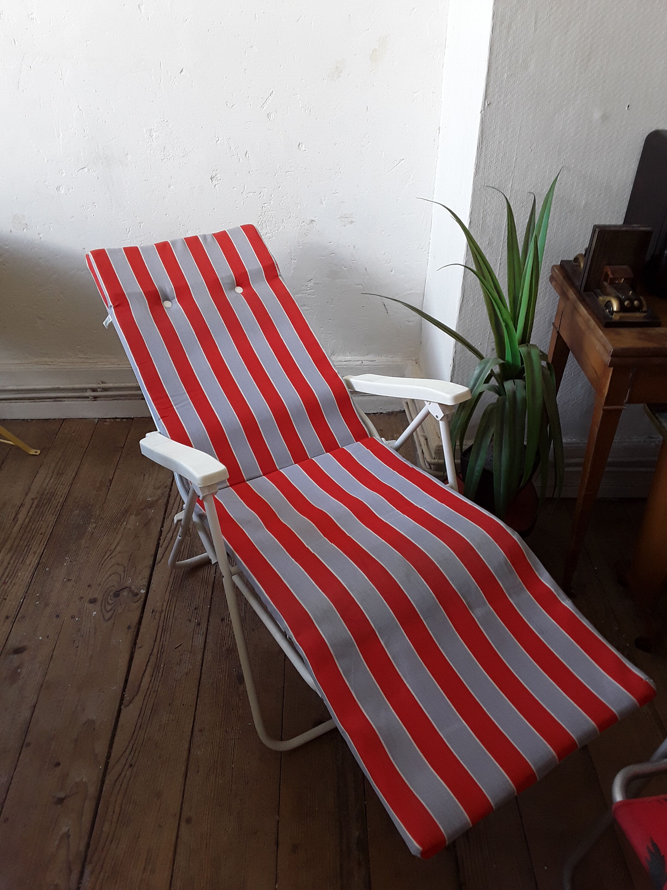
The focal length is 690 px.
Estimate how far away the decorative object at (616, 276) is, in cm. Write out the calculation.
Opposite edges: (610, 224), (610, 327)
Physical size ≈ 21.8 cm
Size in the image = 327 - 224 = 103 px
Distance from the camera = focal length × physical size / size in the image = 690 × 21.8 / 103 = 146.0 cm
